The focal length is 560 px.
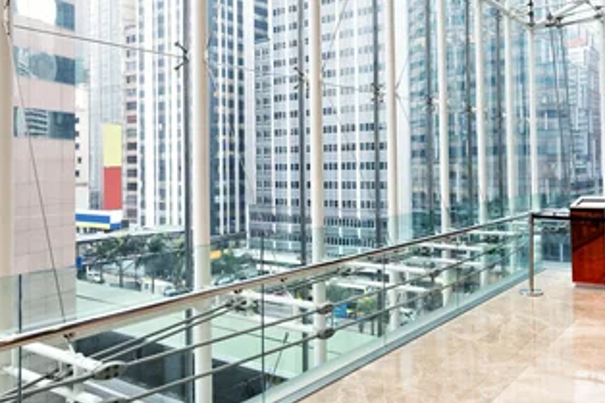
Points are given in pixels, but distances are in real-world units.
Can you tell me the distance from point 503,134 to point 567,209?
4292 mm

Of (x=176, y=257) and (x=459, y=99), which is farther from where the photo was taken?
(x=459, y=99)

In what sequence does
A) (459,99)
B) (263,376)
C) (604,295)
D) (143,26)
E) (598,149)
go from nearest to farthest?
(263,376) → (143,26) → (604,295) → (459,99) → (598,149)

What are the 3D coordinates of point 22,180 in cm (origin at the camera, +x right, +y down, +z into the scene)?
(-193, -17, 424)

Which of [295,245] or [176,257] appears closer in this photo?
[176,257]

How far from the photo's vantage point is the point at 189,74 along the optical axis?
5.18 m

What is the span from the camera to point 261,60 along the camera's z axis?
20.4ft

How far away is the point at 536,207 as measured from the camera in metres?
7.74

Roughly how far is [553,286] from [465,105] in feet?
13.1

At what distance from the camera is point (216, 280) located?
4602mm

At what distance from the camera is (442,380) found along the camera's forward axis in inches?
151

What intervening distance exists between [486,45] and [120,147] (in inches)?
300

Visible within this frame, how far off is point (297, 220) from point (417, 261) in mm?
1471

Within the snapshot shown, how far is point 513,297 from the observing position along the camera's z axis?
243 inches

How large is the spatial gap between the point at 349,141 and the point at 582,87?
688 centimetres

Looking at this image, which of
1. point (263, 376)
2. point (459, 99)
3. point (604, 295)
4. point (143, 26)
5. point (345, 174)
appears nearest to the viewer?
point (263, 376)

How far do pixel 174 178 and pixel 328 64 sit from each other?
262cm

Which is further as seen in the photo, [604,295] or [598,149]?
[598,149]

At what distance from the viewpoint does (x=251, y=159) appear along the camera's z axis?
247 inches

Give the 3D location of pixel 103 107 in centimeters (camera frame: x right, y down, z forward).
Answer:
(-161, -79, 483)

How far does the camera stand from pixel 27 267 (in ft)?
13.8

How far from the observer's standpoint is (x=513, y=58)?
11012 millimetres

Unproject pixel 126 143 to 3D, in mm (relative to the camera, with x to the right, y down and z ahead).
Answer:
(-1486, -516, 5061)
